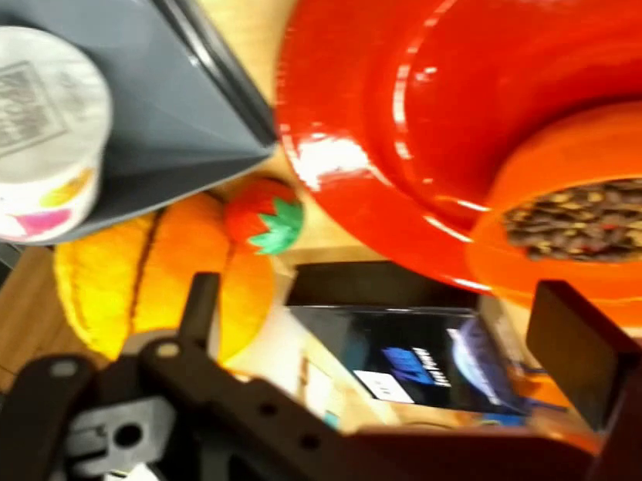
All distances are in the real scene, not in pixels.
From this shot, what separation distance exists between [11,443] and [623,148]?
0.689 feet

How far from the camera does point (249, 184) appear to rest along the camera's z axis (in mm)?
325

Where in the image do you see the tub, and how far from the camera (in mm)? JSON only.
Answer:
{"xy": [10, 108], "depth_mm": 235}

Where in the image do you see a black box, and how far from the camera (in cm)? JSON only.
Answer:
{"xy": [397, 349], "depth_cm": 40.7}

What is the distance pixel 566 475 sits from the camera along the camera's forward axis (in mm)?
91

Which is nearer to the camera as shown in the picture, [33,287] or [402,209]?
[402,209]

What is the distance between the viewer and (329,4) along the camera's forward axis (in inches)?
7.98

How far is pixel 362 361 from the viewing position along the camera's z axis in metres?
0.44

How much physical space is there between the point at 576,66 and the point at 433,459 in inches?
7.28

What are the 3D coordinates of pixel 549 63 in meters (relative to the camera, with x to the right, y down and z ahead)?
(0.088, -0.068, 0.226)

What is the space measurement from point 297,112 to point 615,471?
187 mm

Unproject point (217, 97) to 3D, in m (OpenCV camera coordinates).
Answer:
(-0.051, -0.070, 0.272)

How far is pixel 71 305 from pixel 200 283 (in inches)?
8.33

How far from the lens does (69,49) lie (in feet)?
0.85

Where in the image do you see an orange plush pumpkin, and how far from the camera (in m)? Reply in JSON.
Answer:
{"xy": [180, 266], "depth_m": 0.308}

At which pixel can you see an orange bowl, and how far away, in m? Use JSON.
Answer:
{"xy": [613, 142], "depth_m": 0.215}

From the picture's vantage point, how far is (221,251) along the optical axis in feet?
1.05

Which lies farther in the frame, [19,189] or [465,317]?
[465,317]

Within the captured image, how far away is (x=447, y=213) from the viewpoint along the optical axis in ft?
0.99

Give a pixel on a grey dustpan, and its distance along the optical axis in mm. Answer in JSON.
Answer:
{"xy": [171, 102], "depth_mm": 282}

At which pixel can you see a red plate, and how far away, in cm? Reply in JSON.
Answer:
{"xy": [366, 57], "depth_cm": 22.5}

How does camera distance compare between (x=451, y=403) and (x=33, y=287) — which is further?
(x=33, y=287)

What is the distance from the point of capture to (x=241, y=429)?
8.7 centimetres
